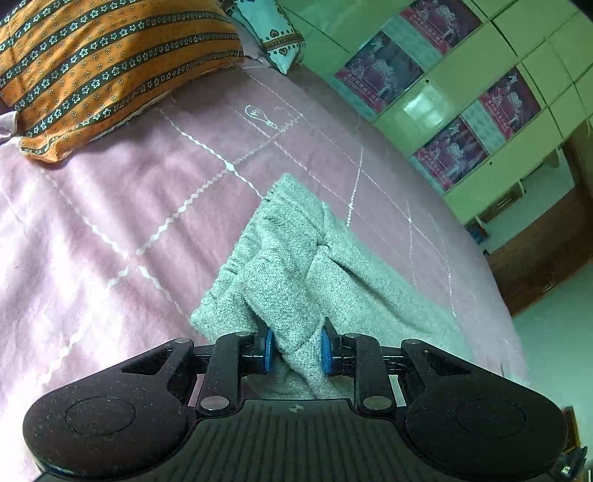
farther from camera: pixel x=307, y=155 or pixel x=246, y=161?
pixel x=307, y=155

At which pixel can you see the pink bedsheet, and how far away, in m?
x=111, y=222, 0.136 metres

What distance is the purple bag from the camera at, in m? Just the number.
not in frame

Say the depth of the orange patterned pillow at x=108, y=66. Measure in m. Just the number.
0.131

